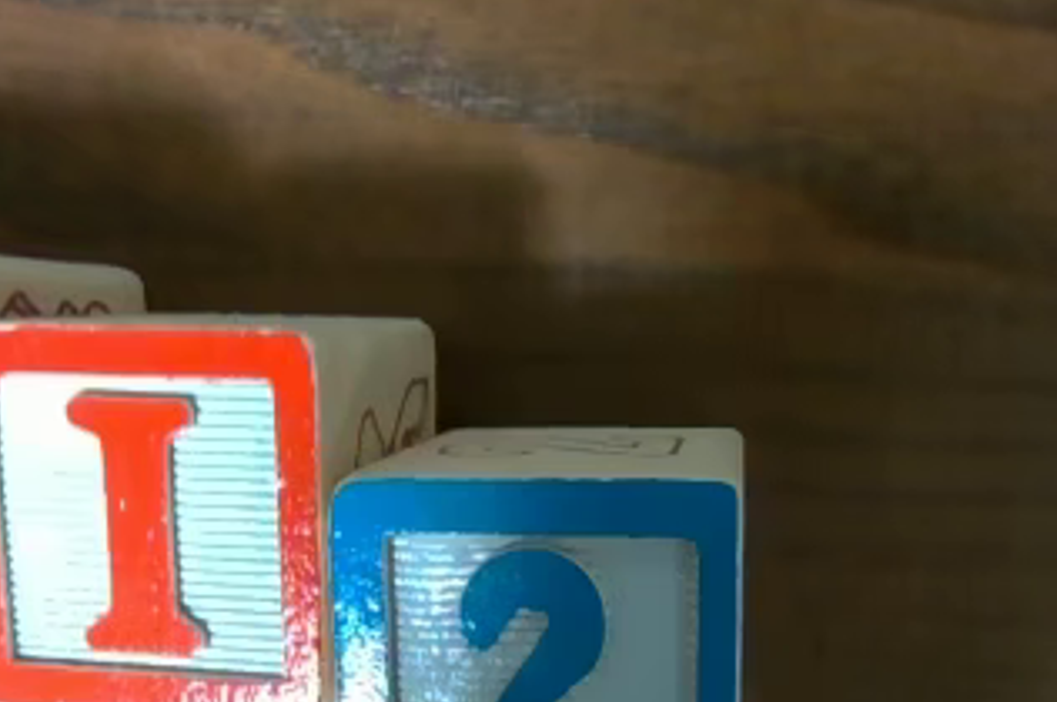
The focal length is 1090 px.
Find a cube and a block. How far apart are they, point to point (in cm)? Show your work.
Cube: at (155, 432), depth ≈ 7.9 cm
Block: at (536, 543), depth ≈ 7.6 cm
Difference across the image ≈ 2.9 cm
Depth difference = 7.9 − 7.6 = 0.3 cm
Straight-line distance = √(difference across the image² + depth difference²) = √(2.9² + 0.3²) = 2.9 cm
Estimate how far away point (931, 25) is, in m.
0.096
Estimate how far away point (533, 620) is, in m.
0.077
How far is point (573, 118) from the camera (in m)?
0.101
